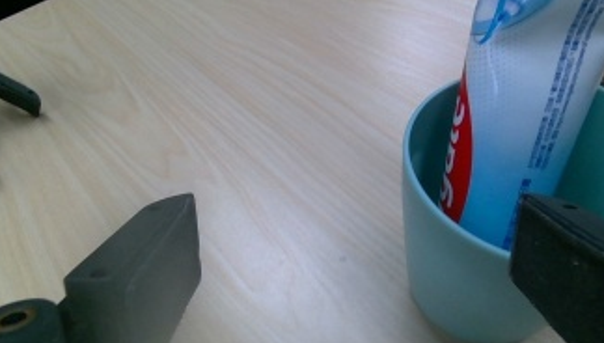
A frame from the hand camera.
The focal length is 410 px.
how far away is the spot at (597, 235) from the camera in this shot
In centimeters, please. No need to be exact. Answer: I'd estimate 7 centimeters.
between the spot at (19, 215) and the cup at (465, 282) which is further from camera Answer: Farther: the spot at (19, 215)
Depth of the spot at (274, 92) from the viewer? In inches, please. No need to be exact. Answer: Estimated at 13 inches.
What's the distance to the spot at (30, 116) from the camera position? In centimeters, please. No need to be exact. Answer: Around 37 centimeters.
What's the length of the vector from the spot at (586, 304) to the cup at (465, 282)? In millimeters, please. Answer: 70 millimeters or so.
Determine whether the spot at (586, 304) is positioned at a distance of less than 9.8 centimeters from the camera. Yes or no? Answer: Yes.
